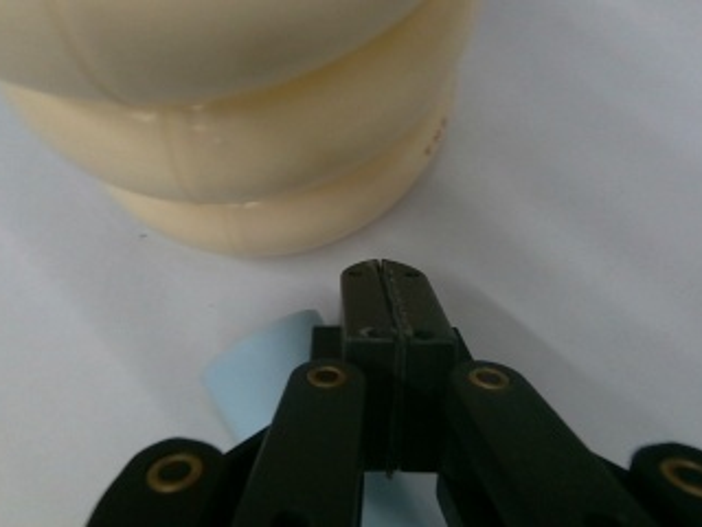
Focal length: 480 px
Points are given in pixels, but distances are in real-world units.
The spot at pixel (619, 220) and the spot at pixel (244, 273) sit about 10.4 cm from each other.
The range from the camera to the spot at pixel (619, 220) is 13.2 cm.
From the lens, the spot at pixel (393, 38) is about 6.9 cm away.
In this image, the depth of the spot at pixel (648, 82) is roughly 14.4 cm.
